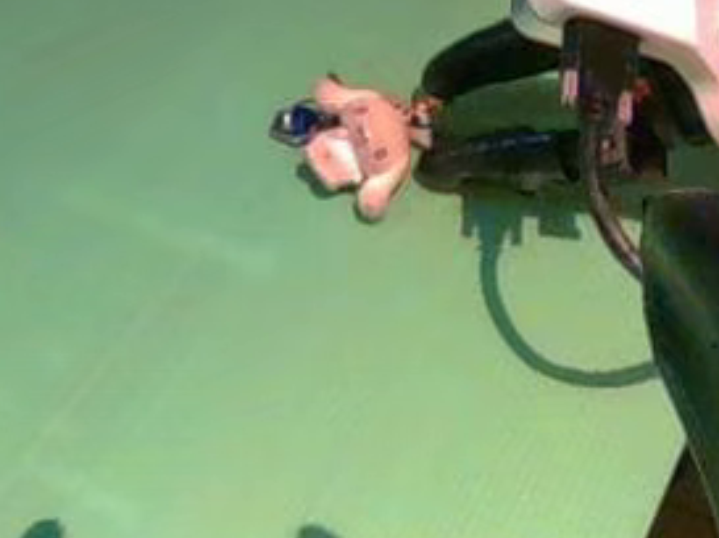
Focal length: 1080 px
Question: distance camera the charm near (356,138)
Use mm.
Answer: About 390 millimetres.

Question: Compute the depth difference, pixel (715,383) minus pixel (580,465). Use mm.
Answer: About -258 millimetres.

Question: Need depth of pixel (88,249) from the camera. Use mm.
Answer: About 382 millimetres.

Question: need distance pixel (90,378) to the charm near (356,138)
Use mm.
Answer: About 127 millimetres.

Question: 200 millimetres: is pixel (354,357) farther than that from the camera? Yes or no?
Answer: Yes.

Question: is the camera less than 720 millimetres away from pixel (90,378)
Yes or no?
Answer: Yes.

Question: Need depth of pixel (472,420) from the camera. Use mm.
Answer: About 360 millimetres.

